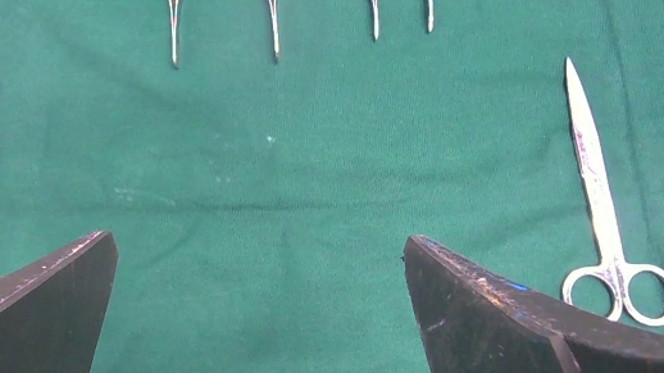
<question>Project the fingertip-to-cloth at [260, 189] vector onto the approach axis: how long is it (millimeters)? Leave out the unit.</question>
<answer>75</answer>
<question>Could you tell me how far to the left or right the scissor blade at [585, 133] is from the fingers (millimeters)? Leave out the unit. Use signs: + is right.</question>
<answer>+163</answer>
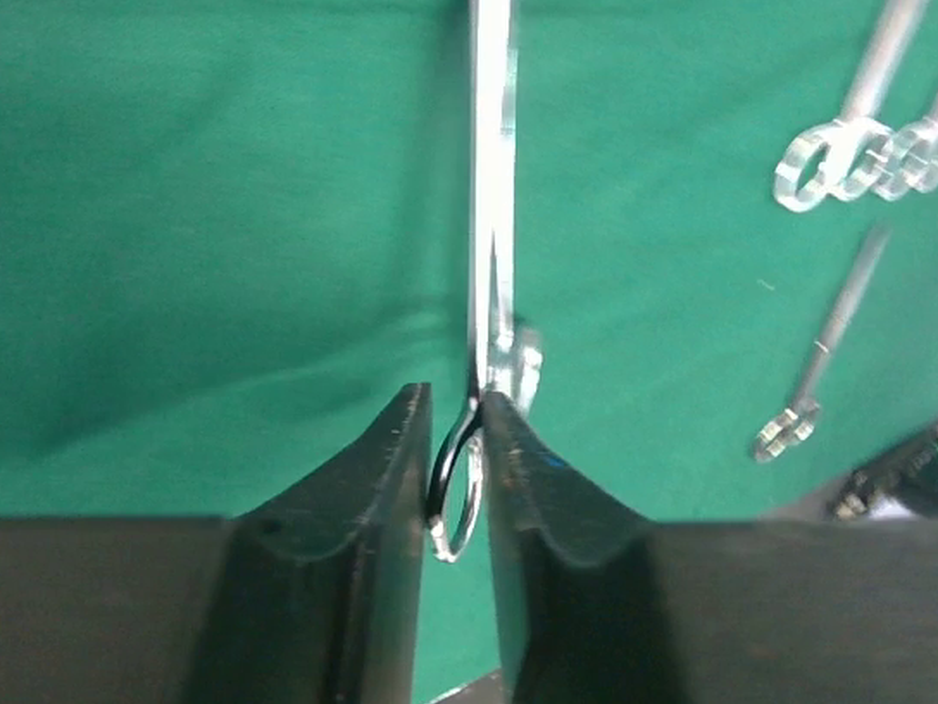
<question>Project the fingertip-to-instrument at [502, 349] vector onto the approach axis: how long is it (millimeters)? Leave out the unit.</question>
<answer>31</answer>
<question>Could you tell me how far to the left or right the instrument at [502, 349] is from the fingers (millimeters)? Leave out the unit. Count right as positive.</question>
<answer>+13</answer>
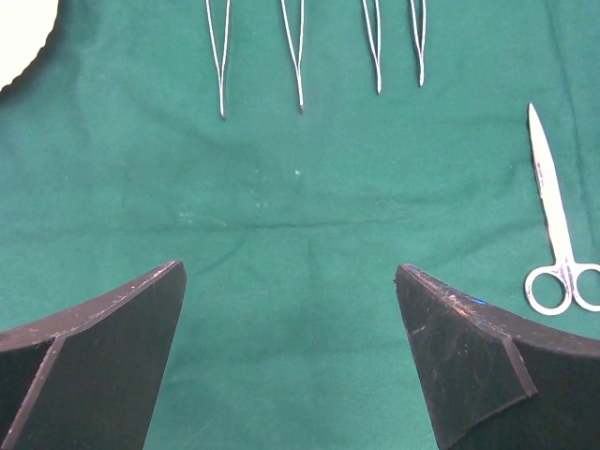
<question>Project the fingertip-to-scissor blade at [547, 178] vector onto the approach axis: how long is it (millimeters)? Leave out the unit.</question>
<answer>92</answer>
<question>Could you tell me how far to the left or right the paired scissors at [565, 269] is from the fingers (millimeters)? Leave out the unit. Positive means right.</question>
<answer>+167</answer>
